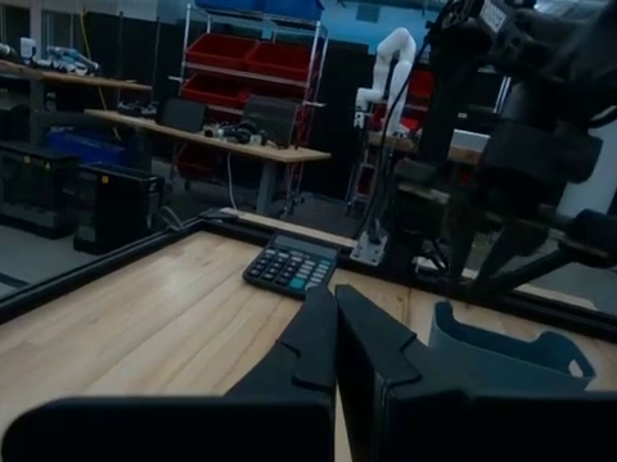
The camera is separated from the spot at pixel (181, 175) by 356.4 cm.
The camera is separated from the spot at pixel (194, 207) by 327.4 cm.
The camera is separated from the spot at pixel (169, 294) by 52.1 cm.
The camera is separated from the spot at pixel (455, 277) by 35.9 cm.
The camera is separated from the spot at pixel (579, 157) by 30.2 cm.
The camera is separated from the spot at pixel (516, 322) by 63.7 cm.
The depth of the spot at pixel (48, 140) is 322.4 cm.
